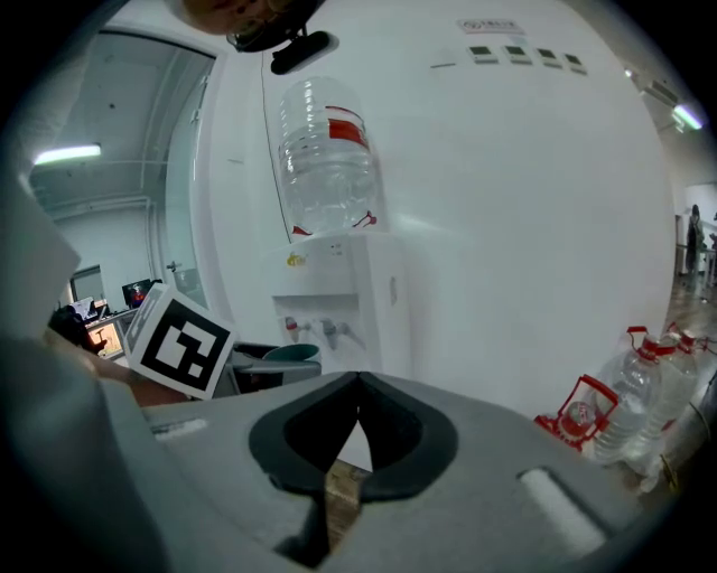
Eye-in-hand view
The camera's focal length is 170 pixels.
Prompt: Estimate the distance from the camera to the dispenser located at 335,280.
Response: 293 mm

Prompt: How far back from the lens is point 281,364?
Response: 156 mm

Prompt: How far is point 511,253 from me, looking through this camera?
Response: 374 mm

Prompt: Find the distance between point 211,279 and the camera.
Response: 625 mm

Prompt: how far away is point 452,292 from the camera in this shot
Response: 475 mm

Prompt: Range to point 304,329?
Response: 418 mm

Prompt: Is point 326,257 nearer to the camera than point 392,144, or the other way round?
Response: point 326,257

